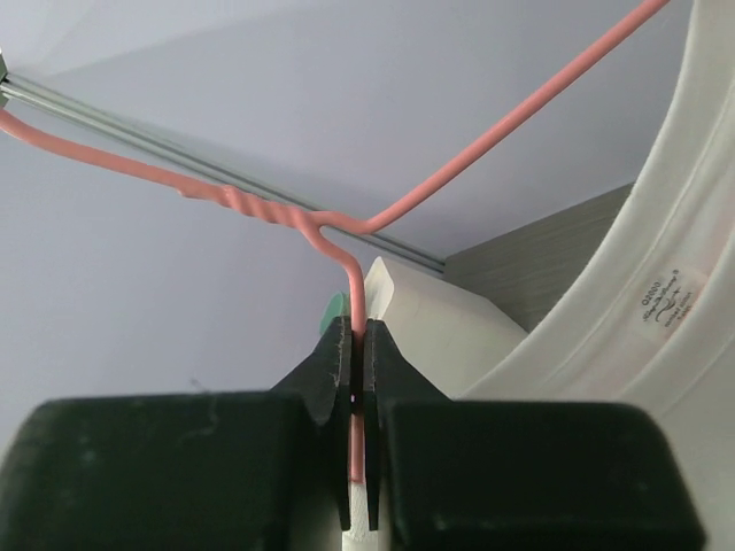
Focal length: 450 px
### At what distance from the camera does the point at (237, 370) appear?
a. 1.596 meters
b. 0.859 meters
b. 0.859 meters

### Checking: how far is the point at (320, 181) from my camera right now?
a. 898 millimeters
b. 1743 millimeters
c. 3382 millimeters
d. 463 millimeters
a. 898 millimeters

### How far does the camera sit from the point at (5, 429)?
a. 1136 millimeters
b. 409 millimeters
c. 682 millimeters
c. 682 millimeters

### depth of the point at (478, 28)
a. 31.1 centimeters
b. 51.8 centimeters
b. 51.8 centimeters

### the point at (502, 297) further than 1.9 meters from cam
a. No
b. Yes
a. No

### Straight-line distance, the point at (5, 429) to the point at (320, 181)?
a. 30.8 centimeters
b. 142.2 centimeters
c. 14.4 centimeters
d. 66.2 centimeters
d. 66.2 centimeters

